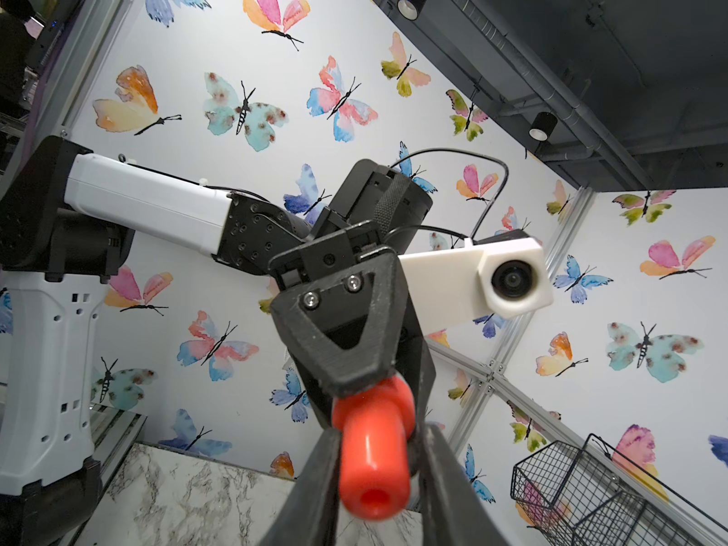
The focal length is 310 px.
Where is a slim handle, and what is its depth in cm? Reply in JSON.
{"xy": [373, 468], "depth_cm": 7.1}
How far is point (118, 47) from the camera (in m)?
0.488
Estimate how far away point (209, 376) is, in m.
0.655
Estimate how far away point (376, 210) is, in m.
0.237
